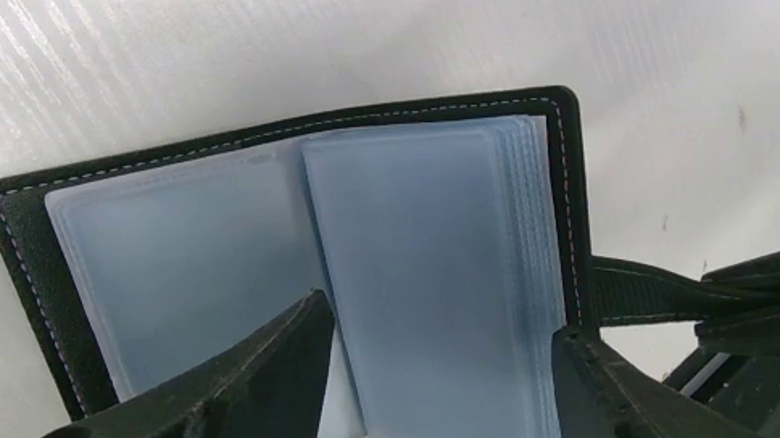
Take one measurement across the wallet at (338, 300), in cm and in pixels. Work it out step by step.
Real size: about 13.3 cm
Edge pixels: (39, 338), (591, 269)
Size in the image = sqrt((591 - 39)^2 + (338 - 269)^2) = 556 px
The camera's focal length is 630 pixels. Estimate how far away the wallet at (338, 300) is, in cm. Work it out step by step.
Depth = focal length * real size / size in the image = 630 * 13.3 / 556 = 15.1 cm
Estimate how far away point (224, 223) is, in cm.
16.1
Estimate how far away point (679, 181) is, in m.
0.263
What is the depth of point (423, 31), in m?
0.189
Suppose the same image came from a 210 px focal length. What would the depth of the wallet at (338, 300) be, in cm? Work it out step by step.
Depth = focal length * real size / size in the image = 210 * 13.3 / 556 = 5.0 cm
